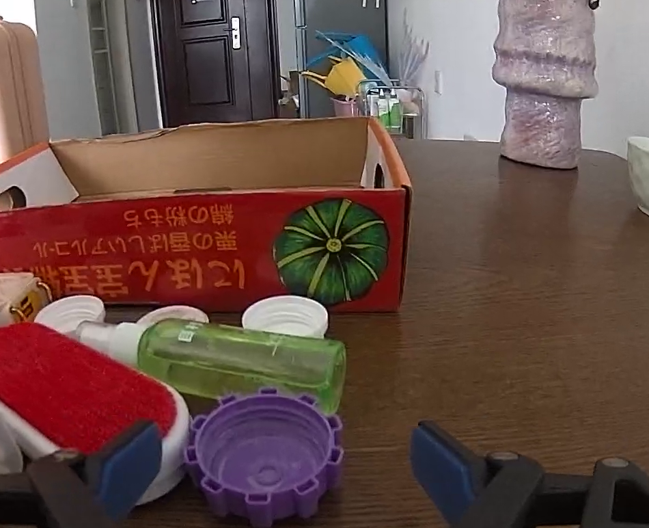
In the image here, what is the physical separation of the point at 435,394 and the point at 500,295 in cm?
10.2

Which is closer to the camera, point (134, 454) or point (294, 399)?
point (134, 454)

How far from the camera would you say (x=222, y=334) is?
0.200 m

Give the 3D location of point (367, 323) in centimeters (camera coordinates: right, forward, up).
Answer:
(2.2, 26.1, -3.0)

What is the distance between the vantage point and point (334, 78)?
8.563 feet

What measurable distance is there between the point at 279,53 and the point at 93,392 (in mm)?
4727

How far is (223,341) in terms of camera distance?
19.8 centimetres

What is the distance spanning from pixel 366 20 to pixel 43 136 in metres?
2.585

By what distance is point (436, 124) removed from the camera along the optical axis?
1.895 m

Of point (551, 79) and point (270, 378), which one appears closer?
point (270, 378)

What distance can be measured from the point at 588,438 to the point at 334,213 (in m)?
0.154

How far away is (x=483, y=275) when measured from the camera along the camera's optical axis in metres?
0.310

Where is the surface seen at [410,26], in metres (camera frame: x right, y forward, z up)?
(0.419, 2.218, 1.135)

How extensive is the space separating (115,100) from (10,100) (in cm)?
360.6

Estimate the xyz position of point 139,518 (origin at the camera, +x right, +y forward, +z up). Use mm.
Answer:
(-62, 149, -86)

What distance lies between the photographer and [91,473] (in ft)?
0.297

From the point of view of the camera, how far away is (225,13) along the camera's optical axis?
4.252 m

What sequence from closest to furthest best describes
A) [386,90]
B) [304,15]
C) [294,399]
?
[294,399] < [386,90] < [304,15]

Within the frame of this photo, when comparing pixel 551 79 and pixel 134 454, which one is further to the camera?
pixel 551 79

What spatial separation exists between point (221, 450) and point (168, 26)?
4.910 metres

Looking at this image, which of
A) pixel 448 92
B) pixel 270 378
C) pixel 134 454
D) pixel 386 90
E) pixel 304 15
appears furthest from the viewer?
pixel 304 15

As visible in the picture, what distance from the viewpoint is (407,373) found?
223 mm

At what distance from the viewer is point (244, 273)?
259mm
